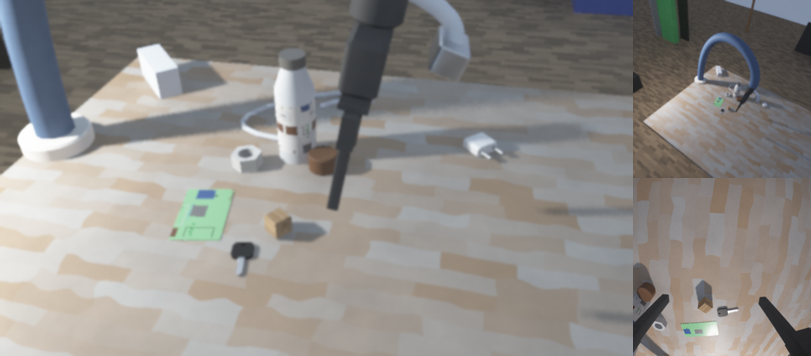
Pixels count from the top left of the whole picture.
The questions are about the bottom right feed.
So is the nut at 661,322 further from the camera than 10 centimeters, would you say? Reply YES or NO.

YES

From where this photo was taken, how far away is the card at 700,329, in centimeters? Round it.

approximately 26 centimeters

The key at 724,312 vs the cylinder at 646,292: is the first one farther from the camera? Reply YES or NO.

YES

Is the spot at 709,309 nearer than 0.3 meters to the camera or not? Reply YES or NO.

YES

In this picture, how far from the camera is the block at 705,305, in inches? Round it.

approximately 8 inches

